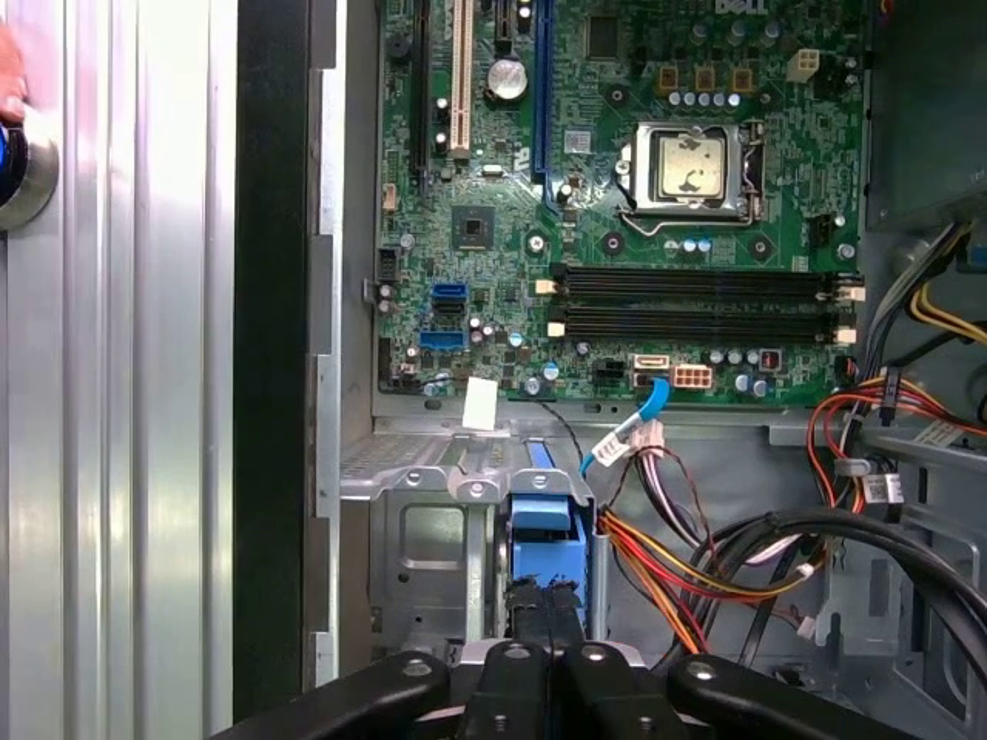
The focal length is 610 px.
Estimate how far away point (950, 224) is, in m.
0.299
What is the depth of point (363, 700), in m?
0.098
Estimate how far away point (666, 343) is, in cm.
31.4
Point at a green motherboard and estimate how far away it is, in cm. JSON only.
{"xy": [622, 184], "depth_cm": 31.2}
